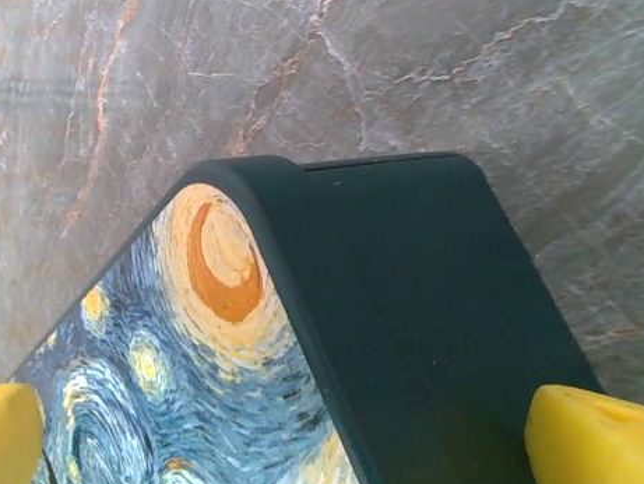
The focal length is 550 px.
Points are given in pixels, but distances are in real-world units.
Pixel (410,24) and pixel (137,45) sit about fifteen centimetres from each other.
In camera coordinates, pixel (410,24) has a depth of fourteen centimetres.
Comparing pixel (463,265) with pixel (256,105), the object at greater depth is pixel (256,105).
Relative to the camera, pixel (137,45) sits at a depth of twenty-four centimetres.
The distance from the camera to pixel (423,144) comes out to fifteen centimetres.
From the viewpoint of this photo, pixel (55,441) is sixteen centimetres away.
